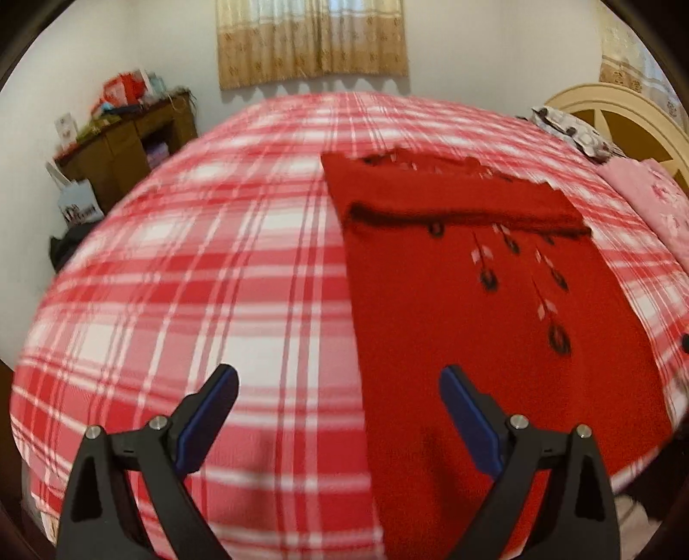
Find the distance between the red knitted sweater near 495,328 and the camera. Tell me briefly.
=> Depth: 171 millimeters.
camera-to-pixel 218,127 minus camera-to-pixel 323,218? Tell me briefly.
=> By about 396 millimeters.
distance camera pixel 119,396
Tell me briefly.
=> Somewhere near 141 millimeters.
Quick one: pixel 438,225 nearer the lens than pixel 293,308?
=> nope
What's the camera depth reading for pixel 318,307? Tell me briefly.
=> The depth is 197 millimeters.
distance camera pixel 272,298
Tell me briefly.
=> The depth is 203 millimeters.
